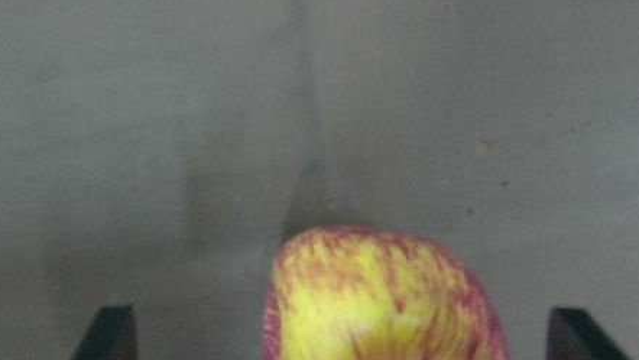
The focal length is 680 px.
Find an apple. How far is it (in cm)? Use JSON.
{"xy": [388, 353], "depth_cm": 13.9}
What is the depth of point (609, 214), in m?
0.192
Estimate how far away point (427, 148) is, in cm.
18.5
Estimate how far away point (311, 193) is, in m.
0.184
